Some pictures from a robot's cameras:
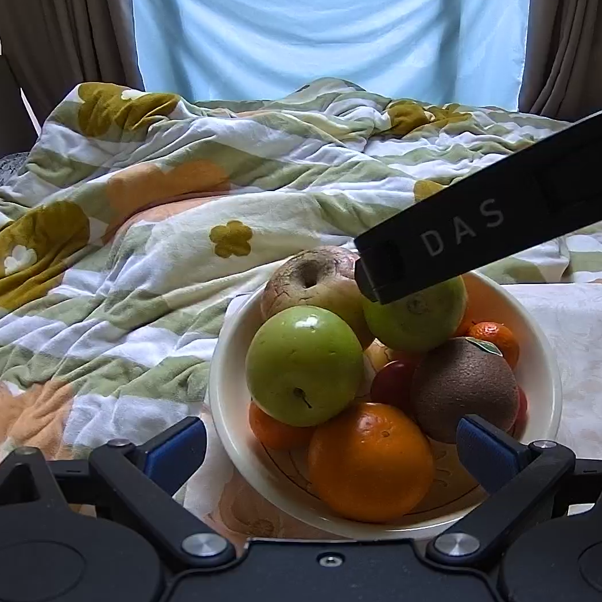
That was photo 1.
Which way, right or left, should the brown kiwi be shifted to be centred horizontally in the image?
Left

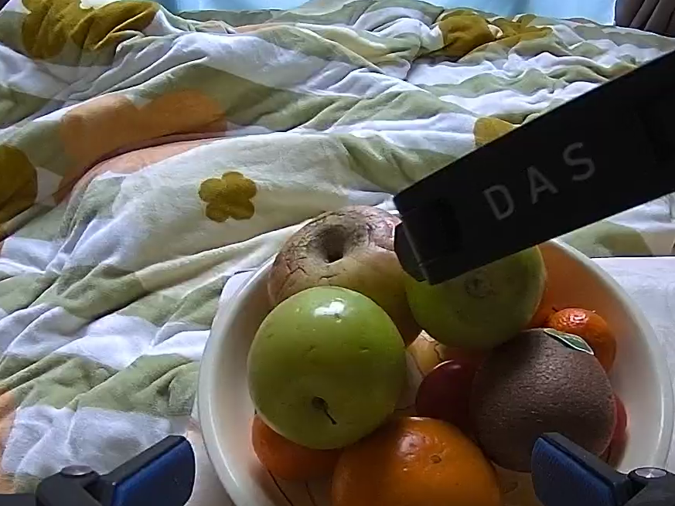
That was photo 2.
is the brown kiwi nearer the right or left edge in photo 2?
Right

